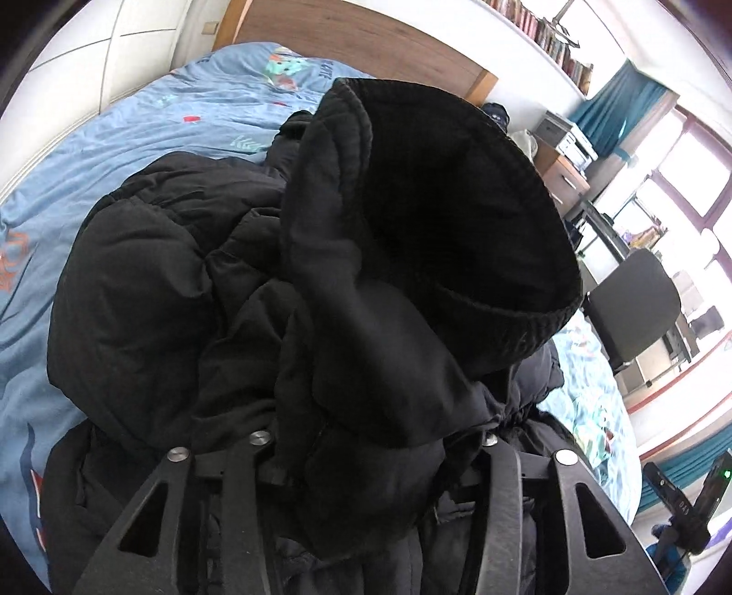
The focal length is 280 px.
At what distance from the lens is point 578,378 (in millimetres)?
445

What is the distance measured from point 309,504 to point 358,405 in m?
0.039

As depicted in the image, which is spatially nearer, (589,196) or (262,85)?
(262,85)

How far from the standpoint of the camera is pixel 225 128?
0.425 metres

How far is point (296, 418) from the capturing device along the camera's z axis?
7.5 centimetres

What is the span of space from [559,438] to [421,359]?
26.9 centimetres

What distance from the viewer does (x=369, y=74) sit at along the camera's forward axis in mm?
1103

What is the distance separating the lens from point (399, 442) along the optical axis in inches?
2.65

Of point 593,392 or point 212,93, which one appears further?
point 212,93

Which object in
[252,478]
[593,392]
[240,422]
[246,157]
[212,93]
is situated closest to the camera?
[252,478]

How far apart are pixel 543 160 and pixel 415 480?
1.952 m

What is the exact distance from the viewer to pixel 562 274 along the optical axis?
0.242 feet

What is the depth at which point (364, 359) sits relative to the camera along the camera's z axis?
2.56 inches

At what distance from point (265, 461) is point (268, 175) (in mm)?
296

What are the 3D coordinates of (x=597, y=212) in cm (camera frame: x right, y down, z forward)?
(132.4, -58.1, 117.8)

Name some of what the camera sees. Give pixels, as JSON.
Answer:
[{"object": "ribbed knit cuff", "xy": [457, 228]}]

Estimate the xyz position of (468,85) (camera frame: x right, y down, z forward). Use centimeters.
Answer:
(56.2, -131.1, 117.1)

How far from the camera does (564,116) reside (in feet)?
4.265
